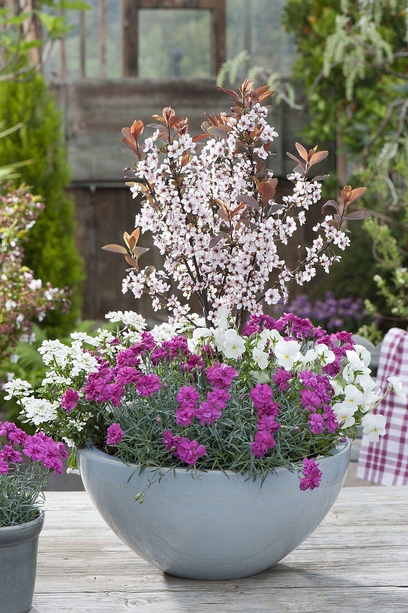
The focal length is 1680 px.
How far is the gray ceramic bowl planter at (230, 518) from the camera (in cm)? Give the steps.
Edges: (80, 475), (349, 466)
Actual span ≈ 35.2 cm
Apparent span = √((349 − 80)² + (475 − 466)²) = 269 px
Distance from the camera = focal length × actual span ÷ apparent span = 1680 × 35.2 ÷ 269 = 219.8 cm
